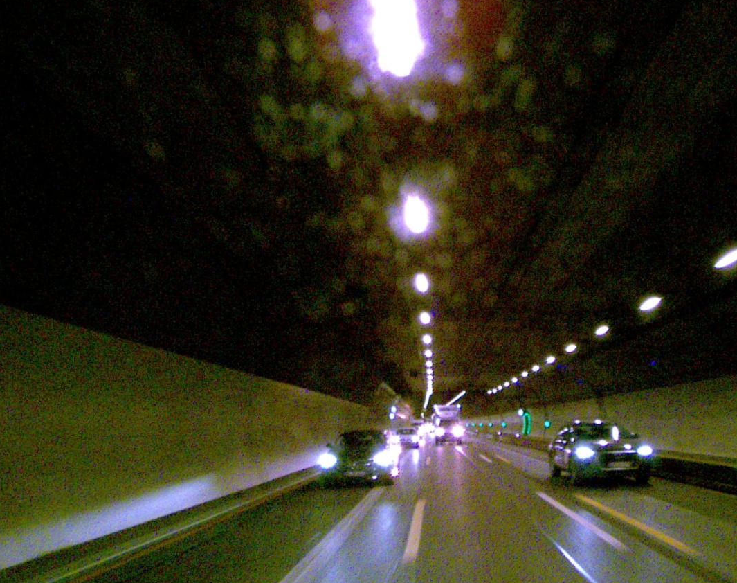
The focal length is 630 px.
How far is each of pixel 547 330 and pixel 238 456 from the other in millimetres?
13368

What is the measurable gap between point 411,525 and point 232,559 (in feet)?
10.5

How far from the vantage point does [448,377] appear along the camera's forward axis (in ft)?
161

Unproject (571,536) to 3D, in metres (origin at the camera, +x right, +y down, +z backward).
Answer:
(2.90, 3.40, -8.18)

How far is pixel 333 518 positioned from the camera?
36.6ft

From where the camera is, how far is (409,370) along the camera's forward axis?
4080 cm

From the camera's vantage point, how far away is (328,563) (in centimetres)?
735

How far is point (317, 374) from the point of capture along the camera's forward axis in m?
24.9

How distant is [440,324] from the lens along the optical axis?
22.6m

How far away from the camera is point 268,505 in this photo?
1360 centimetres

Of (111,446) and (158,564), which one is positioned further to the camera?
(111,446)

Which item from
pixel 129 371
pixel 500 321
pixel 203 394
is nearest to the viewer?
pixel 129 371

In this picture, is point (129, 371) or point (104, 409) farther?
point (129, 371)

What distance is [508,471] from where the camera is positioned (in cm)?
1980

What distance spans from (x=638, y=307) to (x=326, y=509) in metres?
11.7

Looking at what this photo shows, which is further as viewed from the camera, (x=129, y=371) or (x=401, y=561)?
(x=129, y=371)

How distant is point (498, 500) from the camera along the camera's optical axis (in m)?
12.4

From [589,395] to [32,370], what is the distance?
125 ft

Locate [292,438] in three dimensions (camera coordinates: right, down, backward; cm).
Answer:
(-251, 505, -2185)

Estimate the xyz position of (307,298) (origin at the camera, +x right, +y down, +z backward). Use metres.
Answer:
(-1.42, 0.22, -16.91)

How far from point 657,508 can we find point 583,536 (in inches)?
129

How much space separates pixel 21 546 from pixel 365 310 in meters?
12.7

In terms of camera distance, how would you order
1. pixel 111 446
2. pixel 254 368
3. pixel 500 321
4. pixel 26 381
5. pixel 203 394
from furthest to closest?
pixel 500 321 → pixel 254 368 → pixel 203 394 → pixel 111 446 → pixel 26 381
